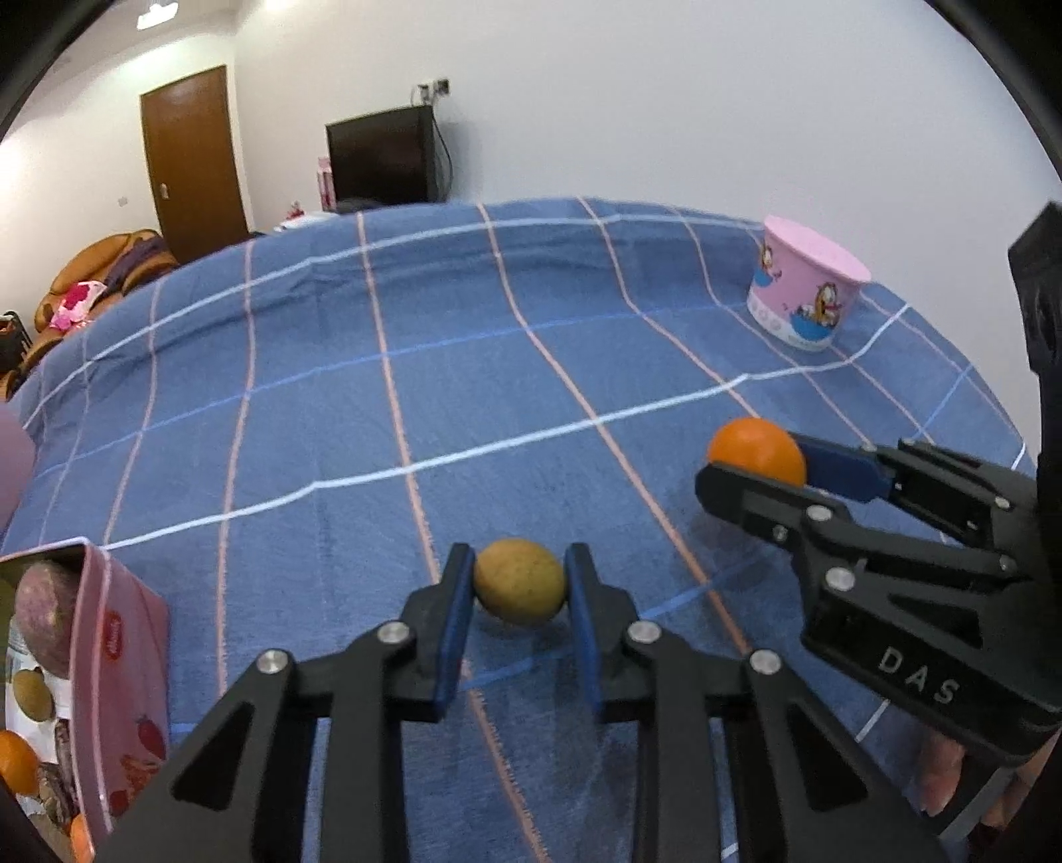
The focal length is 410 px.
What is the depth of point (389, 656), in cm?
6.9
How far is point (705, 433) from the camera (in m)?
0.187
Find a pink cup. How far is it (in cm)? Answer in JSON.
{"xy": [805, 283], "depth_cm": 22.7}
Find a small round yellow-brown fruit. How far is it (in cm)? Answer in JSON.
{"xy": [518, 579], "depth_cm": 10.4}
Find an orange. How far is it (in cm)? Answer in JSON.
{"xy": [754, 445], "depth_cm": 12.0}
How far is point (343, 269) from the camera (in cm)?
23.5
